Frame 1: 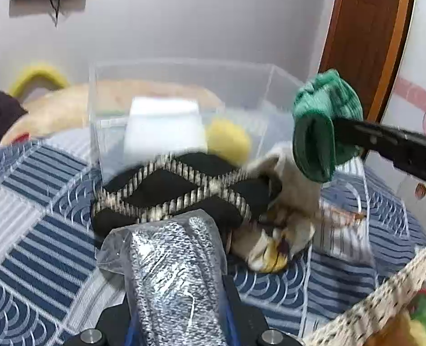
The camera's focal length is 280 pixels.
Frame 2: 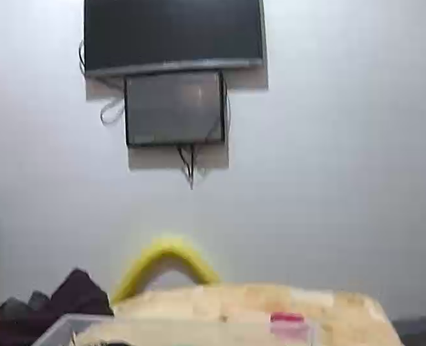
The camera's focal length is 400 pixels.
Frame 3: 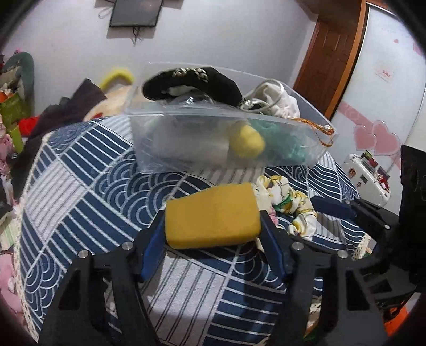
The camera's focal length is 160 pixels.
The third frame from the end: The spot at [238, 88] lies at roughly 39.1 cm from the camera.
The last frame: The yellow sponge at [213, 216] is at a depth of 10.6 cm.
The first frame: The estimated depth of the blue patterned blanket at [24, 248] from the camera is 16.9 cm.
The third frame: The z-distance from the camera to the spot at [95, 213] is 11.0 cm.
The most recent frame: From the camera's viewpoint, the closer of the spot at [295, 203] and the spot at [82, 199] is the spot at [82, 199].
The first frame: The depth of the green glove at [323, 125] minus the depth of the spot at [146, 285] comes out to 6.5 cm.
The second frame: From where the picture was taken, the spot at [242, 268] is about 165.2 cm away.
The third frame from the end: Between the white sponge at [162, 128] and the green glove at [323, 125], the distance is 12.0 cm.
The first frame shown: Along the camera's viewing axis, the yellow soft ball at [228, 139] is 24.9 cm out.
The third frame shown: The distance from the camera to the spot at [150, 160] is 14.0 cm.
